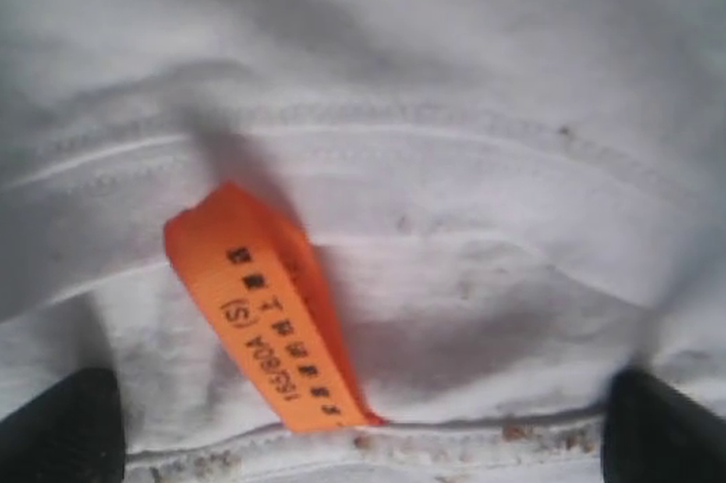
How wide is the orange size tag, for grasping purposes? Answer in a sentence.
I'd put it at 1.8 cm.
